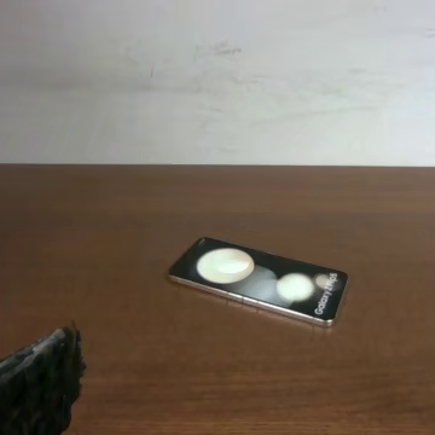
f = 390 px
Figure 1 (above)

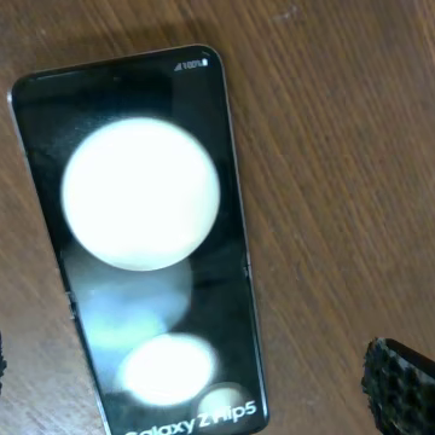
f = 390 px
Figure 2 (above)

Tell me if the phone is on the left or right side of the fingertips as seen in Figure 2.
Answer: Left.
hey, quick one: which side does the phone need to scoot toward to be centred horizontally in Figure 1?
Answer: Left.
